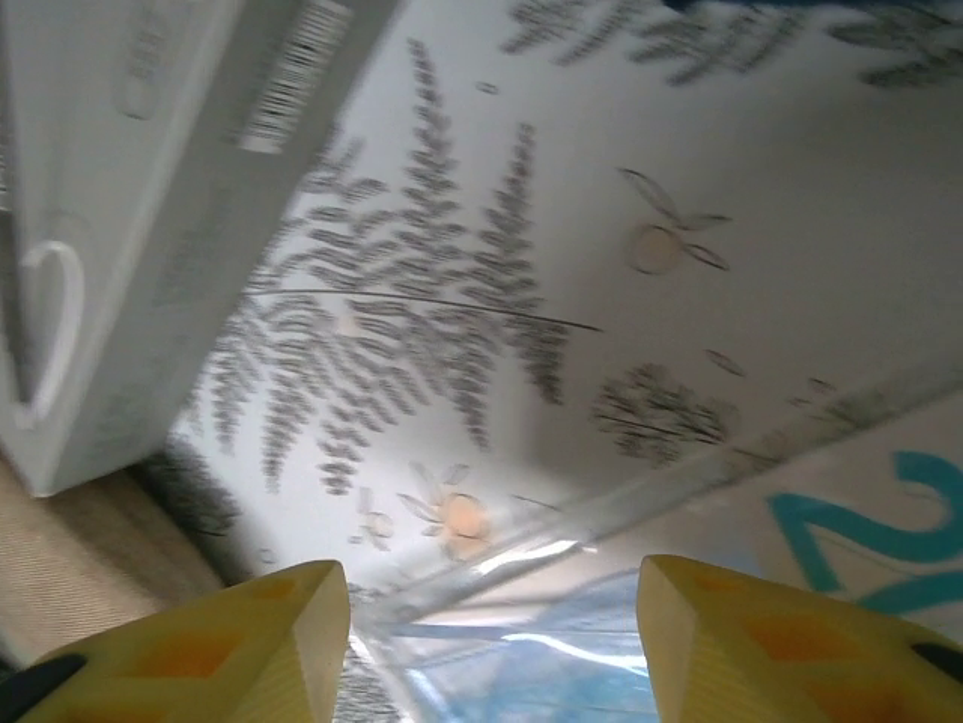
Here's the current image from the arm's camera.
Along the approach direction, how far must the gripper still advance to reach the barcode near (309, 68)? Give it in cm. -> 4.7
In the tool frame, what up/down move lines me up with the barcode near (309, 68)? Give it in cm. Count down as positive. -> -7.5
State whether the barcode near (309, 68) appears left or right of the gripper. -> left
